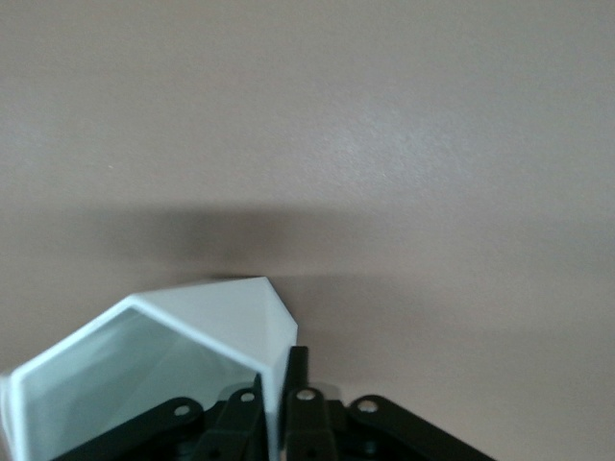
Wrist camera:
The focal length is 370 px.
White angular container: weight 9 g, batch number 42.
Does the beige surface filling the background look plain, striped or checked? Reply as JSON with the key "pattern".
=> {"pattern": "plain"}
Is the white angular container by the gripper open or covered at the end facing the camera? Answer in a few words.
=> Open
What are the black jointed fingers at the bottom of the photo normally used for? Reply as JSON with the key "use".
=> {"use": "gripping and holding objects"}
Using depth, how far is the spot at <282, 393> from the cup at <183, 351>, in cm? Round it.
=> 8 cm
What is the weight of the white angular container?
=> The white angular container weighs 9 g.
